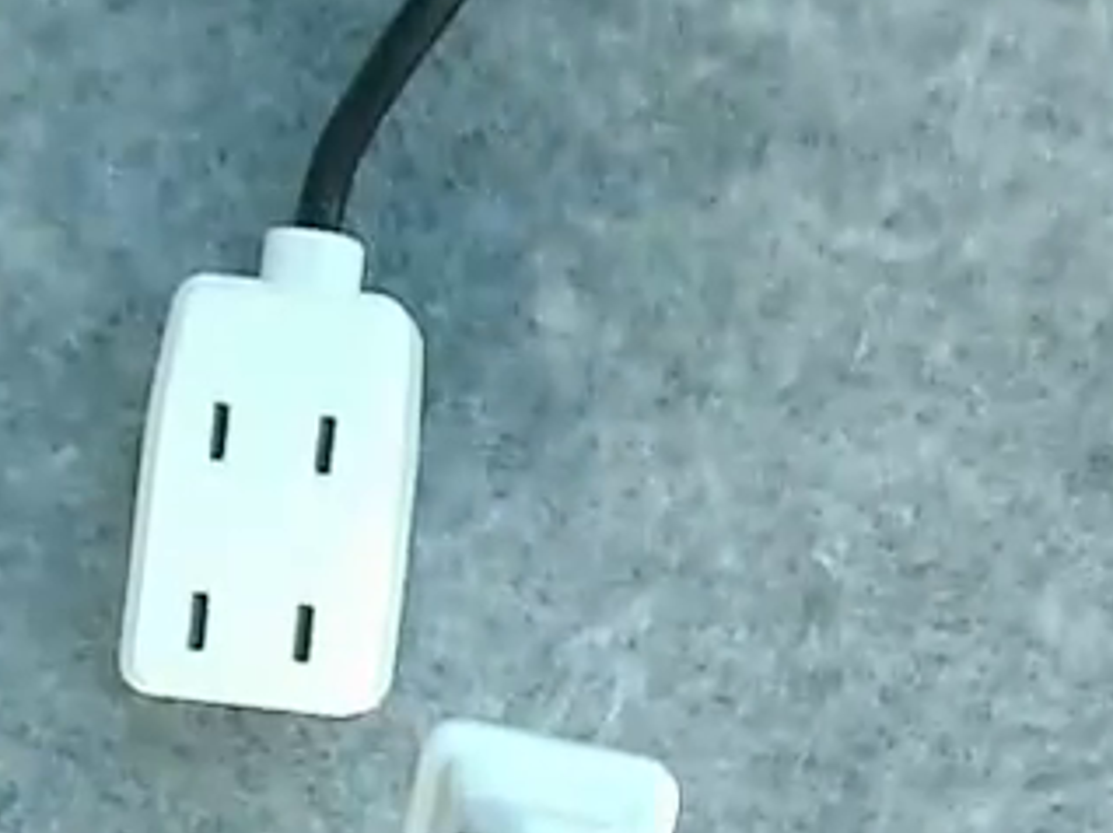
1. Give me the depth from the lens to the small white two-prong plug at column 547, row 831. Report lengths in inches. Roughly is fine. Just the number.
6
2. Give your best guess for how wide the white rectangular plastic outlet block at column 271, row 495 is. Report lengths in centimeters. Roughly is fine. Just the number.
3
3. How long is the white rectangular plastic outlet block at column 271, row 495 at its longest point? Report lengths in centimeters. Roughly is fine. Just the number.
6
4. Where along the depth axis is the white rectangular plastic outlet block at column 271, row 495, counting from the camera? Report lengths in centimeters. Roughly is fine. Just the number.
19
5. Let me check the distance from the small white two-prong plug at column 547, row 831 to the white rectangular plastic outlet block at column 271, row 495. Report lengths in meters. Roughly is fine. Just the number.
0.07
